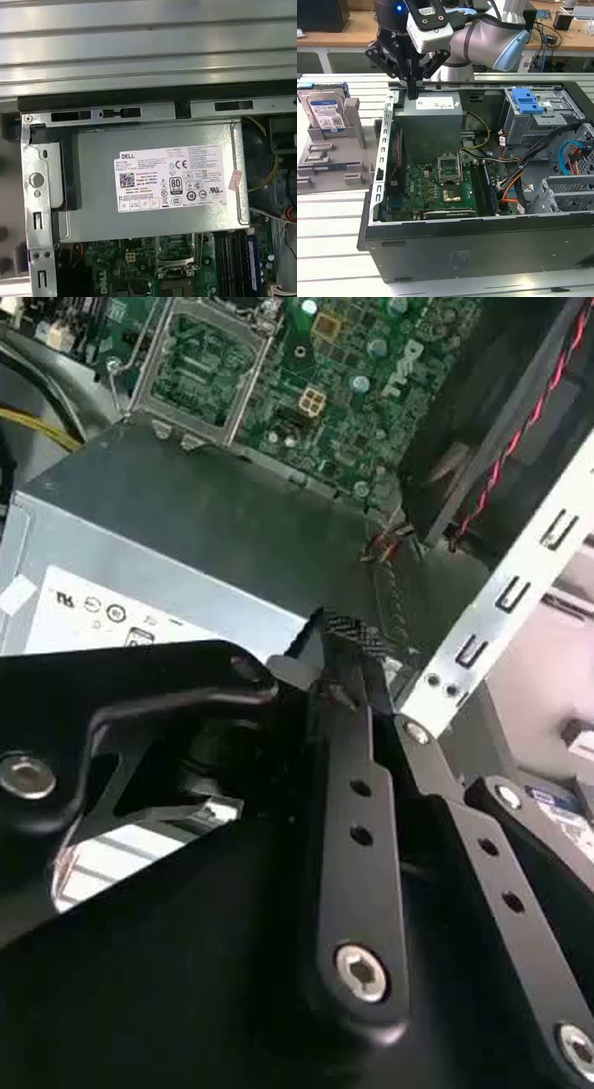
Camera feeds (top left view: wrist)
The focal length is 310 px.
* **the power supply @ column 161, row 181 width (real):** 7.8 centimeters.
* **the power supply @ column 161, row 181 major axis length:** 12.2 centimeters.
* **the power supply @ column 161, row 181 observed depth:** 22.0 centimeters.
